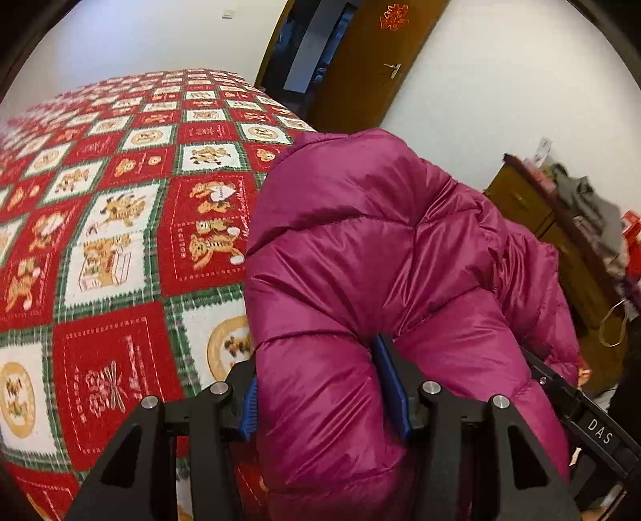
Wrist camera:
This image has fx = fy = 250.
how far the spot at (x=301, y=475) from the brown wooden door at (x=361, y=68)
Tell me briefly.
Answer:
2.530 metres
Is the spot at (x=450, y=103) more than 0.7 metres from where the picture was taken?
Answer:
Yes
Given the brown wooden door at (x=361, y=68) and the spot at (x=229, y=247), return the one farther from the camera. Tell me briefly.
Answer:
That would be the brown wooden door at (x=361, y=68).
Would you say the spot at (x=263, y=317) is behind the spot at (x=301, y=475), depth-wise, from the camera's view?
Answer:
Yes
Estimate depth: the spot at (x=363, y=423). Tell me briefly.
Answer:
Estimated at 0.072 metres.
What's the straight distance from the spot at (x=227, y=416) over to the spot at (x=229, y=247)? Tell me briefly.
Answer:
The distance is about 0.143 metres.
